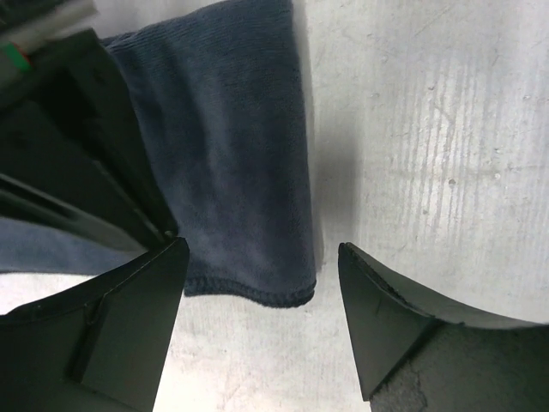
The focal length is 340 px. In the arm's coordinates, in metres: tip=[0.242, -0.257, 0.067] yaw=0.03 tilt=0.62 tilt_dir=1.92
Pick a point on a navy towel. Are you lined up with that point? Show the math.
Navy towel: at (212, 75)
Spot straight below the gripper: (280, 220)
Offset right in the picture ≈ -0.036 m
Offset up in the picture ≈ 0.075 m
Picture right, in the arm's axes = (cos(yaw), sin(yaw)) = (cos(0.03), sin(0.03)) = (1.000, 0.030)
Picture up, in the arm's axes = (-sin(yaw), cos(yaw)) = (-0.030, 1.000)
Move = offset right × picture right + offset up × picture up = -0.036 × (1.000, 0.030) + 0.075 × (-0.030, 1.000) = (-0.038, 0.074) m
Target = tip + move = (0.242, -0.257) + (-0.038, 0.074) = (0.204, -0.183) m
Distance to move = √((-0.038)² + 0.074²) = 0.083 m
Lined up (within 0.02 m)? 0.083 ≥ 0.02, so no
